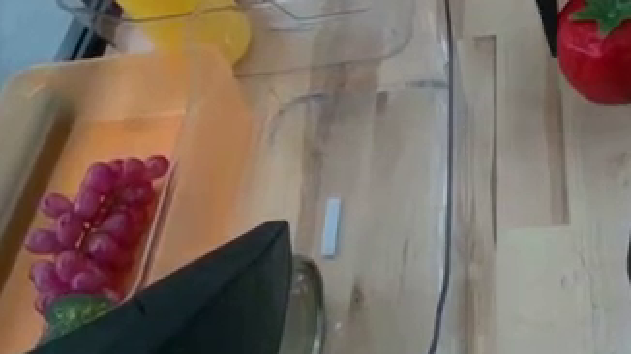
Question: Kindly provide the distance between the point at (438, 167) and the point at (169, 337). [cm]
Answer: 35 centimeters

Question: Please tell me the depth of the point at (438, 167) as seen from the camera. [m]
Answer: 0.41 meters

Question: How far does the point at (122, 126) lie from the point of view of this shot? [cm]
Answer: 54 centimeters

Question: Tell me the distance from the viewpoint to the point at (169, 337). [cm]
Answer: 7 centimeters

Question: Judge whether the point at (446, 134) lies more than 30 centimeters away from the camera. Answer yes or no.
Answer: yes

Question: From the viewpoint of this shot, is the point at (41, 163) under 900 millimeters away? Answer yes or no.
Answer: yes

